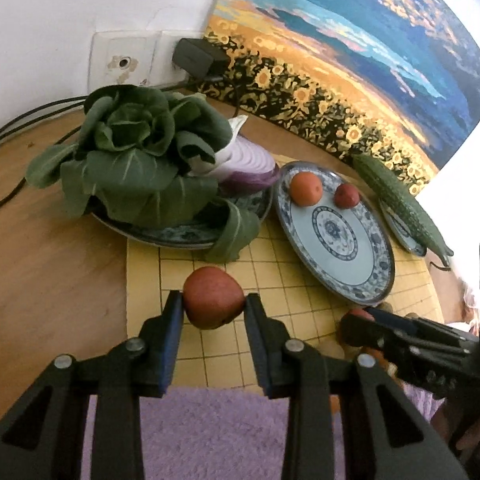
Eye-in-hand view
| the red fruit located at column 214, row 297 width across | 29 millimetres |
